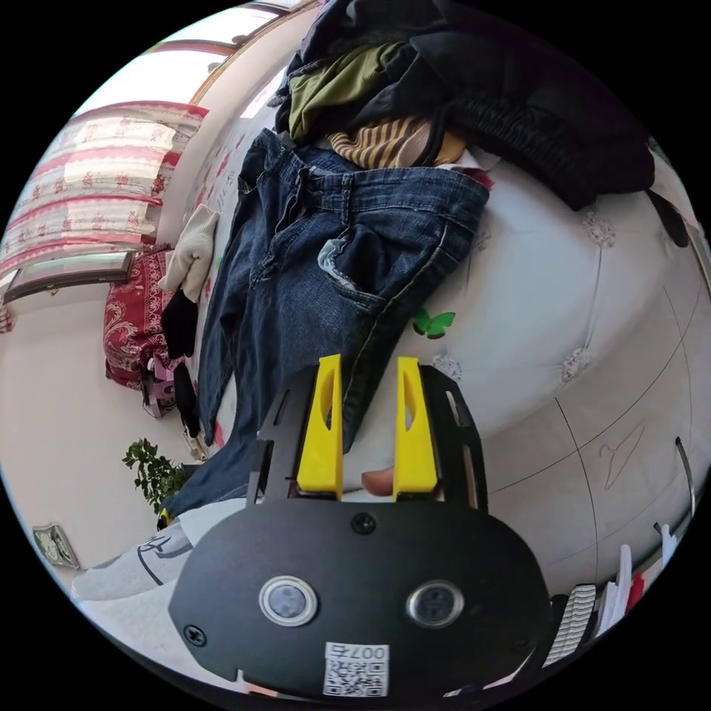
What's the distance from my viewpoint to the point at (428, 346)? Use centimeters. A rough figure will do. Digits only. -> 15
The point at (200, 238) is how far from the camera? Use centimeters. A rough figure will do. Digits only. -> 47
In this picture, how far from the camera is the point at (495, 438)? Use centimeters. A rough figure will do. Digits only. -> 13
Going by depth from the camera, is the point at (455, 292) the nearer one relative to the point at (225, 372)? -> yes
